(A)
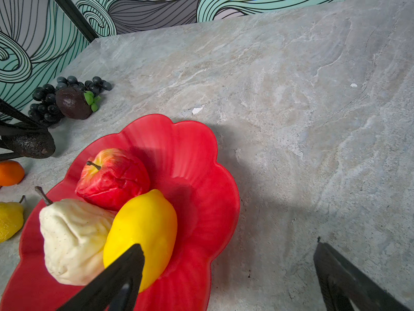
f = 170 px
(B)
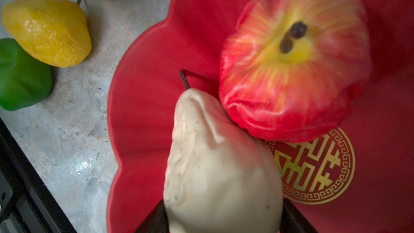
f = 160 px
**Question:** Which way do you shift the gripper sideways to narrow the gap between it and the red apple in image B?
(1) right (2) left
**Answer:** (1) right

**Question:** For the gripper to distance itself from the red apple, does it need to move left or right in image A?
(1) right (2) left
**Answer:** (1) right

